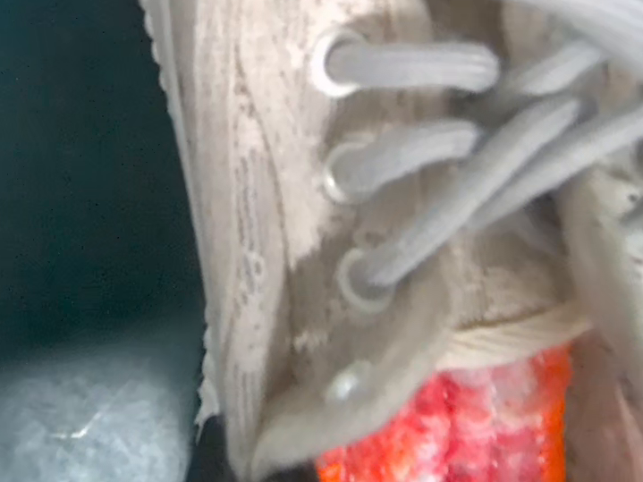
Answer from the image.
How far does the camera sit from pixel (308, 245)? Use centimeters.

Roughly 8.3 centimeters.

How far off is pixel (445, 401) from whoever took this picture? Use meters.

It's about 0.101 meters away.

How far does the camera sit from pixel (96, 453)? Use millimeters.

Close to 129 millimeters.

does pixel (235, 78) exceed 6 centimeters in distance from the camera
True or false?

True

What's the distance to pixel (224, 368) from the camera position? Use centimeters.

Its depth is about 8.6 centimeters.

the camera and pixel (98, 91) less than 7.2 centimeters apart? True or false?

False

